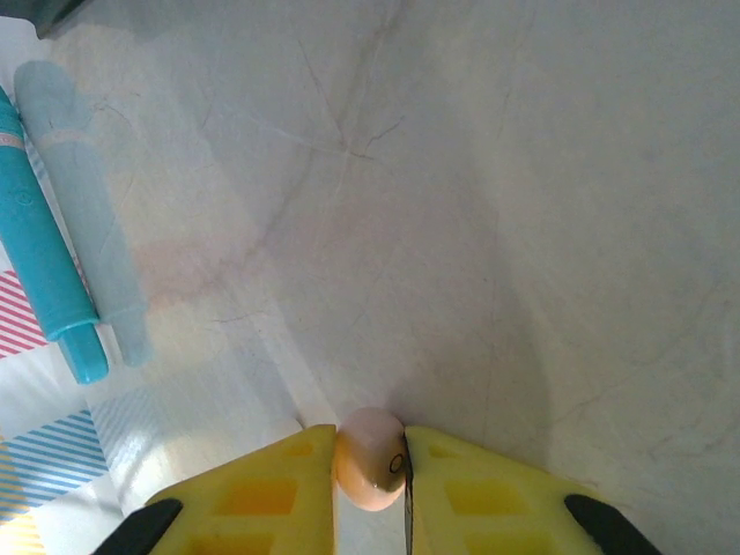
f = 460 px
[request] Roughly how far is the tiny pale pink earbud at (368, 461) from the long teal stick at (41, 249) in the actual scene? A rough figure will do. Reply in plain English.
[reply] The tiny pale pink earbud at (368, 461) and the long teal stick at (41, 249) sit about 0.30 m from each other.
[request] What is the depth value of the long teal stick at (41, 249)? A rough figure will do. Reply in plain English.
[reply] Measured from the camera, the long teal stick at (41, 249) is 0.29 m away.
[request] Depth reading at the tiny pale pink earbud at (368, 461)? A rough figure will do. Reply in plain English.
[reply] Looking through the camera, the tiny pale pink earbud at (368, 461) is about 0.09 m away.
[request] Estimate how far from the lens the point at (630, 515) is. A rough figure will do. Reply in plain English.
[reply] Looking through the camera, the point at (630, 515) is about 0.06 m away.
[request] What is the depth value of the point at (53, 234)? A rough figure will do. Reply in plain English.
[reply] The range from the camera to the point at (53, 234) is 0.30 m.
